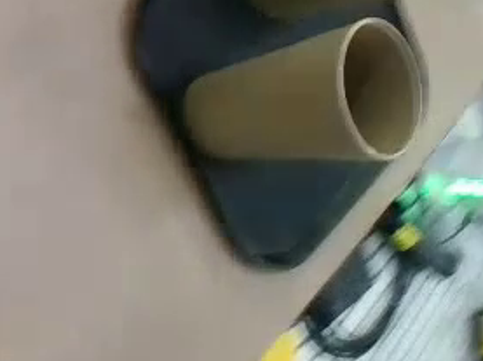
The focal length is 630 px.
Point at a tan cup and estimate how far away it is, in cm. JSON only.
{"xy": [333, 96], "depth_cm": 34.4}
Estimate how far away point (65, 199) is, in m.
0.383
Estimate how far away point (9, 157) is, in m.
0.356
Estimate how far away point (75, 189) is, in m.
0.388
